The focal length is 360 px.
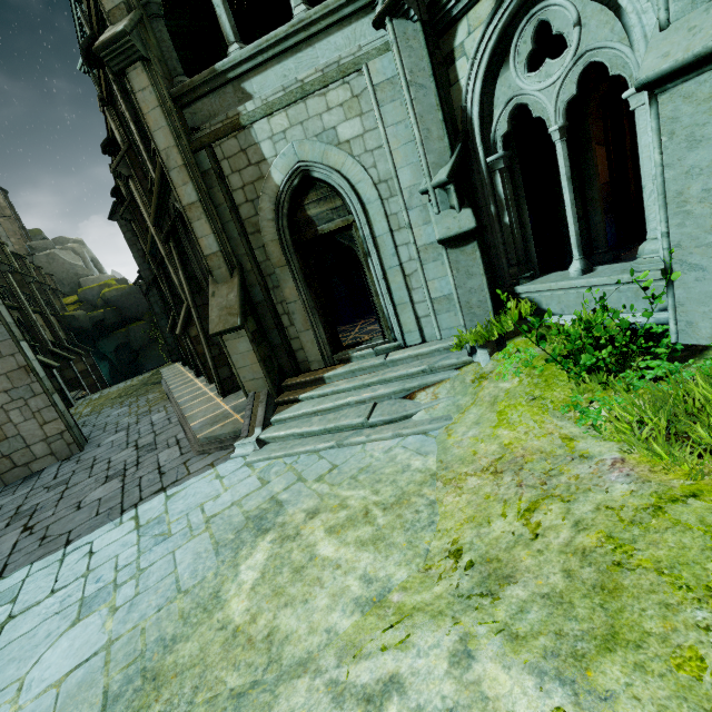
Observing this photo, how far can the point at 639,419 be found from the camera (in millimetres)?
3441

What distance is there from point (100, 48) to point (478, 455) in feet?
29.3

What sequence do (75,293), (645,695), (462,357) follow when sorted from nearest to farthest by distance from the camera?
(645,695), (462,357), (75,293)

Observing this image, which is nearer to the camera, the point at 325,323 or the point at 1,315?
the point at 325,323

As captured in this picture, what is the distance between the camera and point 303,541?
13.5 feet

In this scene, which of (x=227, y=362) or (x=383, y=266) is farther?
(x=227, y=362)

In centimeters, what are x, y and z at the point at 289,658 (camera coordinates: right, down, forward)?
(-54, 246, 290)

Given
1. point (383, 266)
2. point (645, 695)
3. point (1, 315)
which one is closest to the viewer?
point (645, 695)

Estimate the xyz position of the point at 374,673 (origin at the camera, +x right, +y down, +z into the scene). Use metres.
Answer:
(0.12, 2.12, 2.38)

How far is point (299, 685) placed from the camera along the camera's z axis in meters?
2.59

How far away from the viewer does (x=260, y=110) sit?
21.4ft

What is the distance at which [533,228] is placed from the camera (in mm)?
13609

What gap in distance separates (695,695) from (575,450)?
2.16 metres

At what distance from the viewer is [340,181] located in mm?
6648

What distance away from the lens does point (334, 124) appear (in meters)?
6.39

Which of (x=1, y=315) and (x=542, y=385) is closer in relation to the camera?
(x=542, y=385)

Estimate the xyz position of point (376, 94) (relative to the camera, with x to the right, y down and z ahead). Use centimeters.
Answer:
(35, -446, 607)

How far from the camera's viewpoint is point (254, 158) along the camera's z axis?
6848 mm

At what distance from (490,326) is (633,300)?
190 cm

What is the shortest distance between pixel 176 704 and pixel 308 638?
1124mm

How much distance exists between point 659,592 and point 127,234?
23546mm

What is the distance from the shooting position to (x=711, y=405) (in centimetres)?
307

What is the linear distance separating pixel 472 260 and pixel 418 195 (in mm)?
1602
